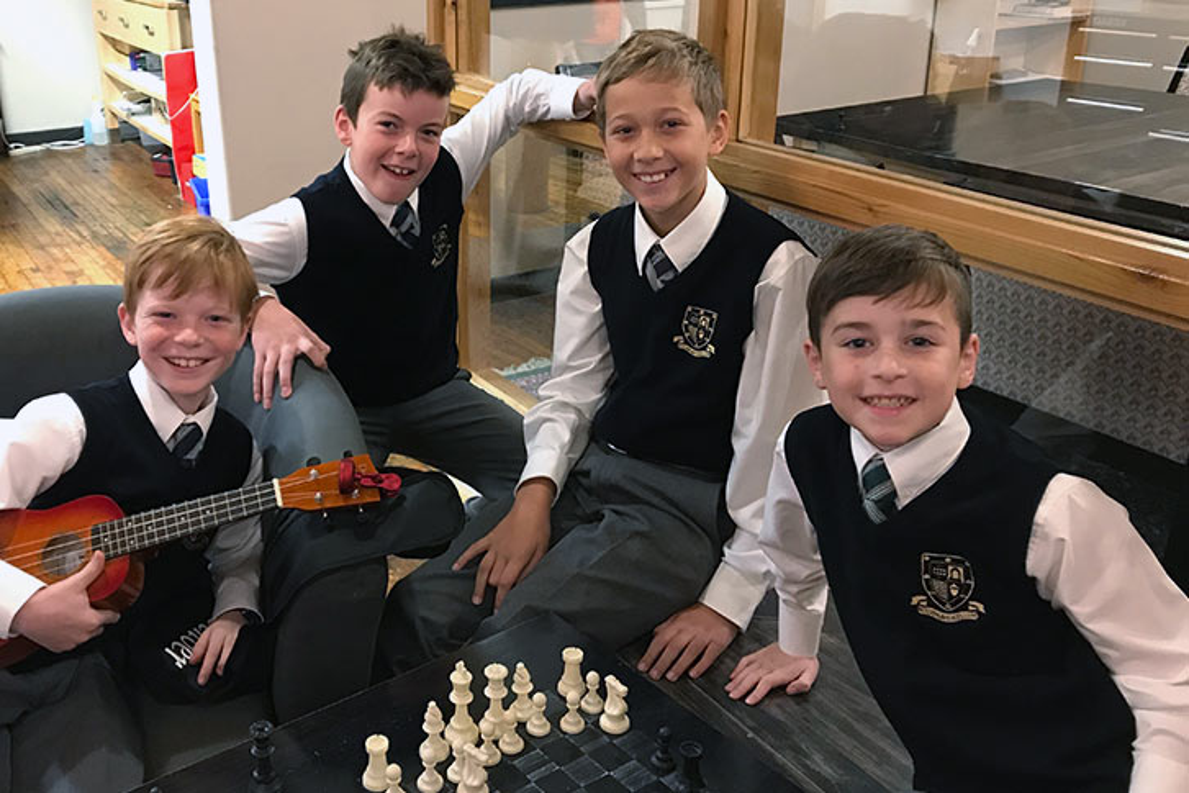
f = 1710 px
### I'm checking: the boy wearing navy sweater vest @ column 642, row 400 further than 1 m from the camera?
yes

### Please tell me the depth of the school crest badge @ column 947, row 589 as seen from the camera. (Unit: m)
1.62 m

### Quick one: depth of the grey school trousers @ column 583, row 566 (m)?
1.98 m

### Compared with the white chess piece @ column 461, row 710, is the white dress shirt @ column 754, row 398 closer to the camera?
no

